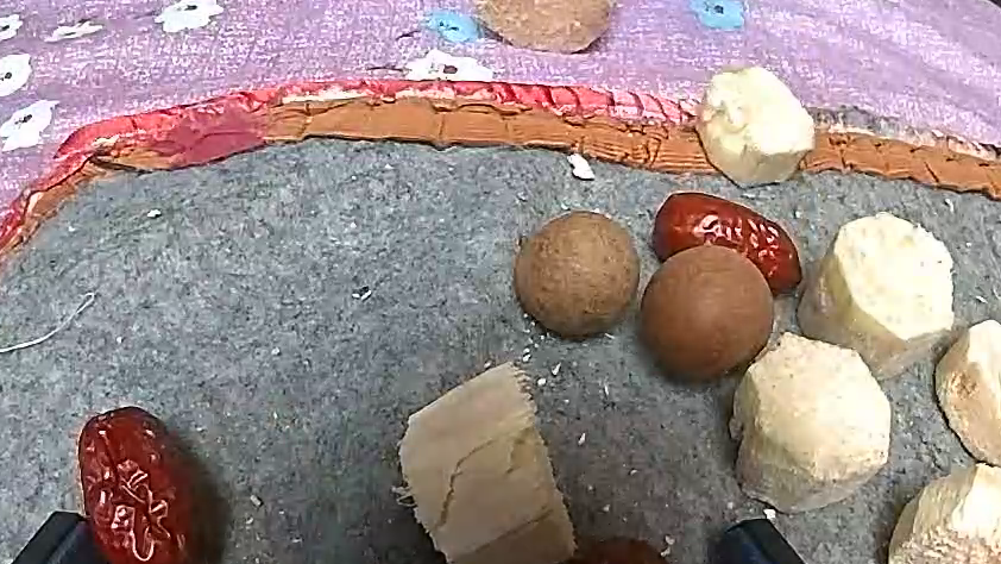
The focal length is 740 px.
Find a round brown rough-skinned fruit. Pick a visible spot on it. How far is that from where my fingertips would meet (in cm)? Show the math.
Where the fingertips would meet: pixel (408, 522), depth ≈ 13.1 cm
Round brown rough-skinned fruit: pixel (573, 275), depth ≈ 11.9 cm
Forward = object depth - fingertip depth = 11.9 - 13.1 = -1.2 cm
Right of the fingertips ≈ 2.7 cm
Down from the fingertips ≈ -4.4 cm
Total distance = √(forward² + right² + down²) = √((-1.2)² + 2.7² + (-4.4)²) = 5.3 cm
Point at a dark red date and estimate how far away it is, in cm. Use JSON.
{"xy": [692, 215], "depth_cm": 13.1}
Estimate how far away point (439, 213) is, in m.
0.145
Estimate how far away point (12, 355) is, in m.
0.126
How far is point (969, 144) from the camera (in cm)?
16.1
